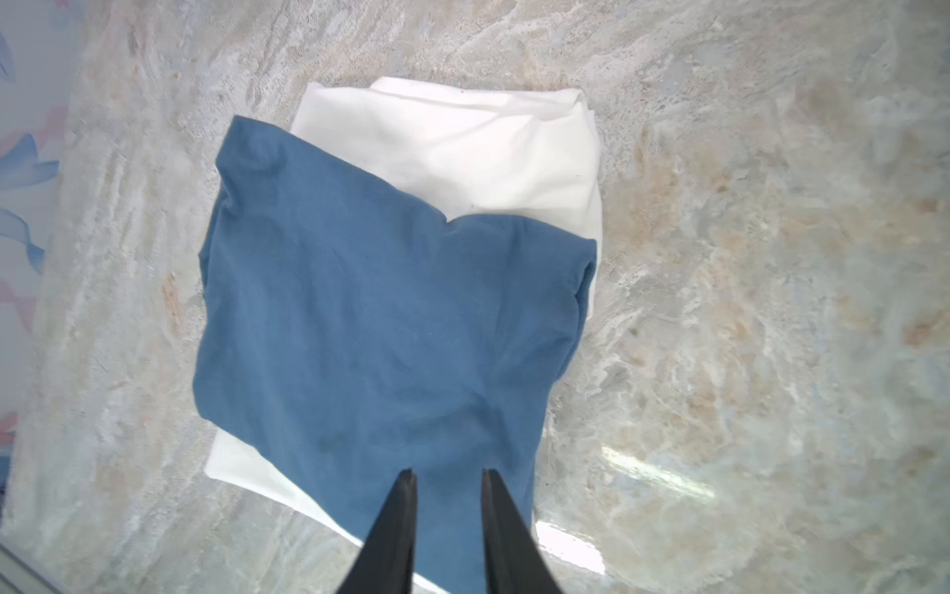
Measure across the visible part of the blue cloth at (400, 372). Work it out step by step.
Real span: about 24.2 cm
Endpoints: (205, 302), (542, 423)
Apparent span = sqrt((542 - 205)^2 + (423 - 302)^2) = 358 px
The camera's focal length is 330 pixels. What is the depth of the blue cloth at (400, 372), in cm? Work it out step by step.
Distance = focal length * real span / apparent span = 330 * 24.2 / 358 = 22.3 cm
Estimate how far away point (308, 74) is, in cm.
28.0
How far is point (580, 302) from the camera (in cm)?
19.8
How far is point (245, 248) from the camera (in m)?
0.22
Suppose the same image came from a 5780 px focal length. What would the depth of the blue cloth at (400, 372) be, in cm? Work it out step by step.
Distance = focal length * real span / apparent span = 5780 * 24.2 / 358 = 390.7 cm
